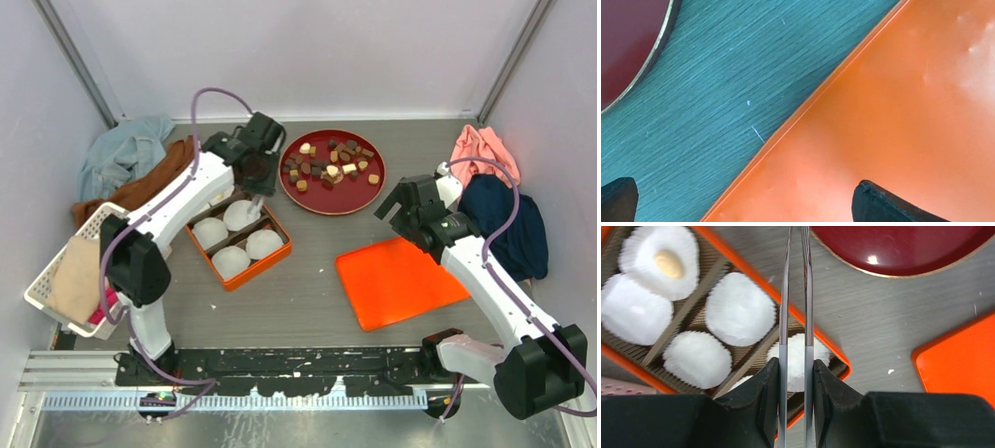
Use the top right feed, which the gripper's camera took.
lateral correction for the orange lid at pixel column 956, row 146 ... right
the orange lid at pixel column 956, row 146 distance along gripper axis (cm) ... 7.4
